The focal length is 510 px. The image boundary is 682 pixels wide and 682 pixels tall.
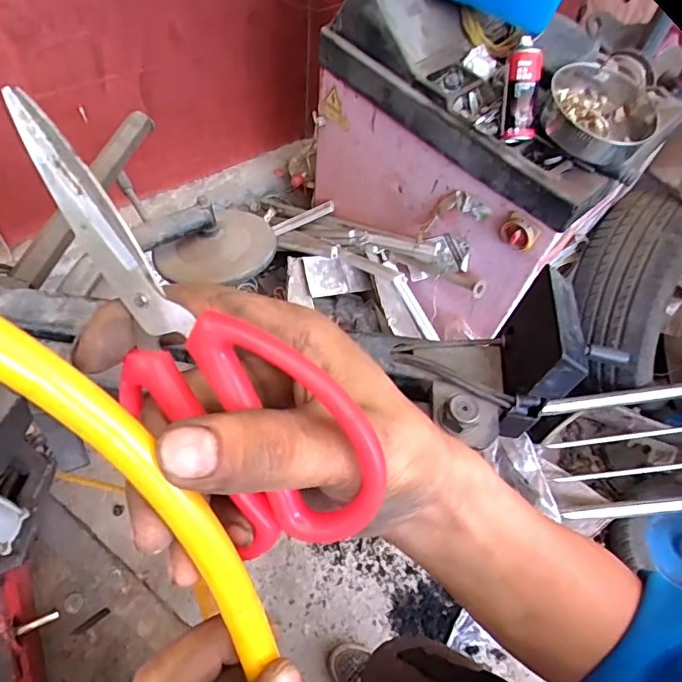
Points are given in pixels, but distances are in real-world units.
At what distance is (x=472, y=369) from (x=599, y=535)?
3.481 feet

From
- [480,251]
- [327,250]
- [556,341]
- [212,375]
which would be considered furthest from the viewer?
[327,250]

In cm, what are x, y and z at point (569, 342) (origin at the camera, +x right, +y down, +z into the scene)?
(19.7, 0.1, 44.0)

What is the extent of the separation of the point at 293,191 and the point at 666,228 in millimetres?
1204

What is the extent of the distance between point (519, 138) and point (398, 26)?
0.36m

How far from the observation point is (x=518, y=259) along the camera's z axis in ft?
3.89

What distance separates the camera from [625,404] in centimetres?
129.5

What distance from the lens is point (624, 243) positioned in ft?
4.05

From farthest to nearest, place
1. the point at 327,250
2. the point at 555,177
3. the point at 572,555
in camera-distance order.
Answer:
the point at 327,250, the point at 555,177, the point at 572,555

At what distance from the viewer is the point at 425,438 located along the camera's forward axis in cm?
19.1

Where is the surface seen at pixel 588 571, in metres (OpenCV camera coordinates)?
(0.137, 0.128, 0.282)

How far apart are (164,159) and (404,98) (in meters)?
0.95

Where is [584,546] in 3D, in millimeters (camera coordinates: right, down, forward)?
(139, 117, 291)

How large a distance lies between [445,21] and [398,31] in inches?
5.40

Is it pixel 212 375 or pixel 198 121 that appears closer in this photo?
pixel 212 375

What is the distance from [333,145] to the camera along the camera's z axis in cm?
143.2

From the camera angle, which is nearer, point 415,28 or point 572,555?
point 572,555

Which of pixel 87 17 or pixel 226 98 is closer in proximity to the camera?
pixel 87 17

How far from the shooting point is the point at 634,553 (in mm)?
1275

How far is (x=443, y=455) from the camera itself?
0.20 m

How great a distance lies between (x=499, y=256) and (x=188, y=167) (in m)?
1.18

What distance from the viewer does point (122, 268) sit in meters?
0.15

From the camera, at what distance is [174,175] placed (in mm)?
1806
